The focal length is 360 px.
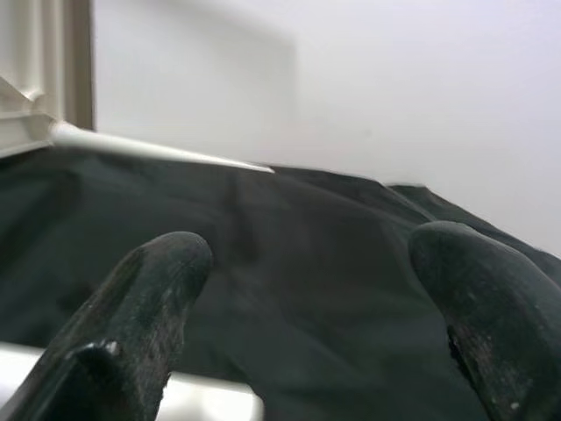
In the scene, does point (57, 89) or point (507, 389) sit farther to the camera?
point (57, 89)

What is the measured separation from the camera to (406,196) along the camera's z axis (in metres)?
0.653

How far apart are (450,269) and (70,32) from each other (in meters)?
0.722

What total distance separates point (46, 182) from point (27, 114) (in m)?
0.202

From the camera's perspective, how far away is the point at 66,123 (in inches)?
23.52

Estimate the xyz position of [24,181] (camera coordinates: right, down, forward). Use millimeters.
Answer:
(-279, -26, 388)

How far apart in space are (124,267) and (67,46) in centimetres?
68.1

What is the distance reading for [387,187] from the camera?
70.2 centimetres

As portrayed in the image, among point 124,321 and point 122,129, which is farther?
point 122,129

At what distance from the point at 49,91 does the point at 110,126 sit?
0.105m

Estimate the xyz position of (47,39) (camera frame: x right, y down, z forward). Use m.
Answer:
(-0.356, -0.254, 0.546)

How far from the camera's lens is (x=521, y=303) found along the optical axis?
6.3 centimetres

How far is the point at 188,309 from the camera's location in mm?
83

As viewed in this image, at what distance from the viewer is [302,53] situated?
656mm

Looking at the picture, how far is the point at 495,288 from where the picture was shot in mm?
68

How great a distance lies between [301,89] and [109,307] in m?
0.659

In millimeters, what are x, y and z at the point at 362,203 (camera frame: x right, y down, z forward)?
(121, -3, 535)

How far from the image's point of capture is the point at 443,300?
0.079m

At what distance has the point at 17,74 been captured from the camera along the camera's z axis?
1.628ft

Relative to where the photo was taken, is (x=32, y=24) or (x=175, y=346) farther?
(x=32, y=24)
